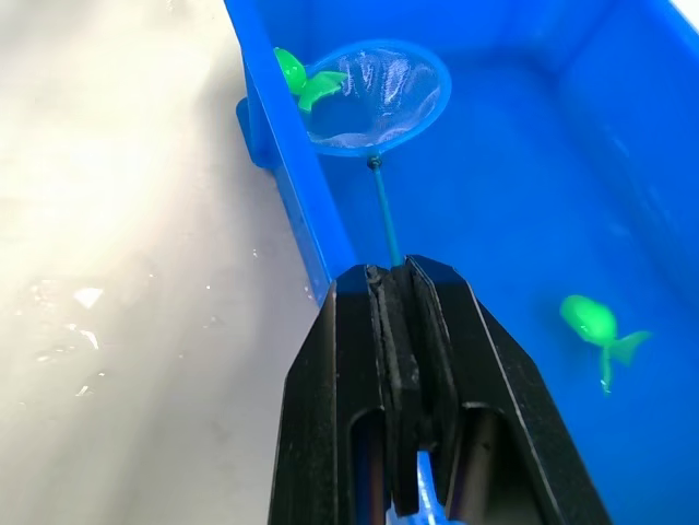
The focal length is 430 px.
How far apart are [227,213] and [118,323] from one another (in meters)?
0.073

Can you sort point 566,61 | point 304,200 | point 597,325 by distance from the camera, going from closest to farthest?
point 304,200, point 597,325, point 566,61

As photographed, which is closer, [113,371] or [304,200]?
[304,200]

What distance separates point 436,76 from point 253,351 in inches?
5.64

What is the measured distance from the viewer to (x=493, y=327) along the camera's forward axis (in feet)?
0.219

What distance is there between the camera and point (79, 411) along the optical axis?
0.563ft

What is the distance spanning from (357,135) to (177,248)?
0.104 meters

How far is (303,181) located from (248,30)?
6.9cm

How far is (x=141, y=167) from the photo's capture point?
0.227 meters

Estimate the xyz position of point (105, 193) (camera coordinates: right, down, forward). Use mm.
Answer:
(-126, -34, 218)

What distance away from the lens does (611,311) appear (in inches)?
8.01

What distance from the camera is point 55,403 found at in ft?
0.563

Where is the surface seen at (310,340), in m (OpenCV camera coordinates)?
(-0.006, 0.013, 0.067)

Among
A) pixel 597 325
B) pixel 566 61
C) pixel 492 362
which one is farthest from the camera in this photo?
pixel 566 61

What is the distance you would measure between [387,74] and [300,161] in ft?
0.281

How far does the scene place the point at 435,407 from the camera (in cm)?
6.2

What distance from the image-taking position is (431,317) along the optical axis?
68mm

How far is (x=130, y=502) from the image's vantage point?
159mm

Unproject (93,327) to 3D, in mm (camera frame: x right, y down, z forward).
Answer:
(-114, 30, 188)

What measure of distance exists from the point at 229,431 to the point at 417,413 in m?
0.138

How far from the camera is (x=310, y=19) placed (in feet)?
0.658

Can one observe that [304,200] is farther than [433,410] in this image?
Yes

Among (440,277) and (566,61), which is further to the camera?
(566,61)
